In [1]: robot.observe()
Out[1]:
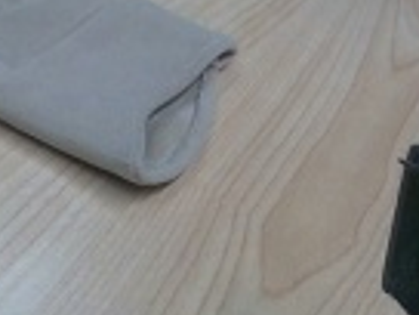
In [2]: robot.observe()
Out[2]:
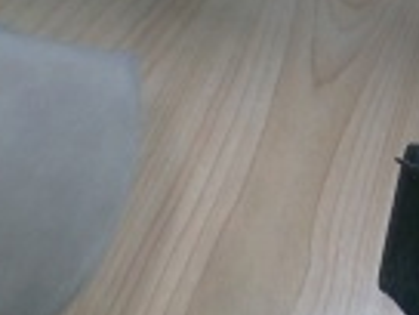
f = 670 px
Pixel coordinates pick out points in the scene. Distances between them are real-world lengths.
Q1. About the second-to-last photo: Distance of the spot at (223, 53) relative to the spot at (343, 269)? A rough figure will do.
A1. 94 mm

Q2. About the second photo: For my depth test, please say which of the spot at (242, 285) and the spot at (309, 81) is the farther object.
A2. the spot at (309, 81)

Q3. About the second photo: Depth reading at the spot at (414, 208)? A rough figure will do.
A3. 101 mm

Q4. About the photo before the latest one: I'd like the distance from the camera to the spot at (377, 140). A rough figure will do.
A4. 224 mm

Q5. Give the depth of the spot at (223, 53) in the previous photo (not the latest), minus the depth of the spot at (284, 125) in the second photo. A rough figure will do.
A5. 37 mm

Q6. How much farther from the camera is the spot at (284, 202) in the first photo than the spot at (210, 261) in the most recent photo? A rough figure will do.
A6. 26 mm

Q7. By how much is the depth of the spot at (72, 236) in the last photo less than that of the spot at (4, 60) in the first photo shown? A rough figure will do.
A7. 52 mm

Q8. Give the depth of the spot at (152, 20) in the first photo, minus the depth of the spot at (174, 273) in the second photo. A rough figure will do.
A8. 85 mm

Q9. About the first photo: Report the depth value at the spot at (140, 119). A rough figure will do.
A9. 198 mm

